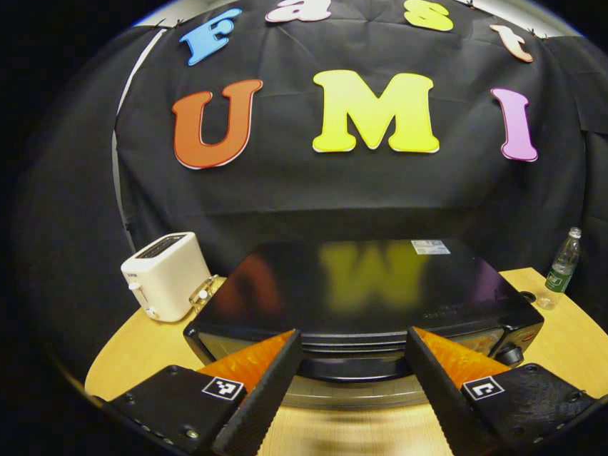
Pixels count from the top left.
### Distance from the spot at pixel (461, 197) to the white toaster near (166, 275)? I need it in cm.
About 71.6 cm

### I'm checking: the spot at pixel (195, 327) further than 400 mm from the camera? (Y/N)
N

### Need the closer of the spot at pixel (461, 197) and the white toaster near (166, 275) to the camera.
The white toaster near (166, 275)

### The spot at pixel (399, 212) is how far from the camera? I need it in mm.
About 525 mm

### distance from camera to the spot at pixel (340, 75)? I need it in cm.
About 45.8 cm

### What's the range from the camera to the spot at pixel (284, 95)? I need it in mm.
About 494 mm

